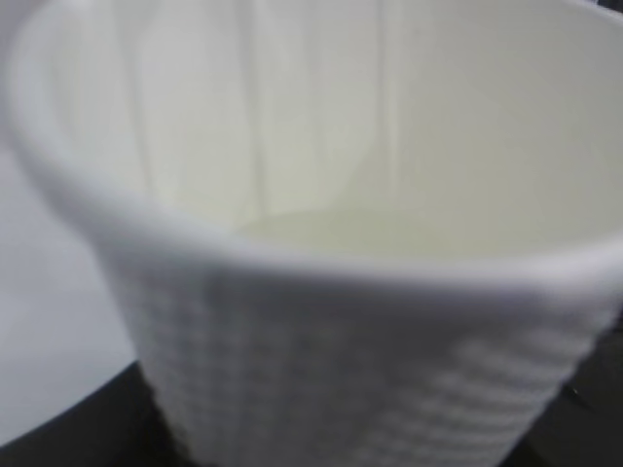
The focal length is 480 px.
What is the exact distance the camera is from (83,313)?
43.8cm

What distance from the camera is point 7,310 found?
1.445 feet

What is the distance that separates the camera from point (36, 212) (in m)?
0.576

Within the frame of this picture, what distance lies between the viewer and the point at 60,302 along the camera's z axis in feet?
1.478

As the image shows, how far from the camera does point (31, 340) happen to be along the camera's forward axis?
0.411m

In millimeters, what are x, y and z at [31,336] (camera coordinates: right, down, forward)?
(-240, 102, 415)

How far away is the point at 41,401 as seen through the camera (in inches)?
14.23

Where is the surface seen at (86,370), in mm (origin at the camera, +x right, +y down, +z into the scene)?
(-180, 122, 385)

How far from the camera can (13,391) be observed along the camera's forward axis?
0.369 meters

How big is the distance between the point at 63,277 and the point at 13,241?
99 mm

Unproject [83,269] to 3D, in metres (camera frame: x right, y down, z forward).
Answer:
(-0.231, 0.053, 0.487)

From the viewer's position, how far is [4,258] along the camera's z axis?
50.3 centimetres

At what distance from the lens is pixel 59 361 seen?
0.392 meters
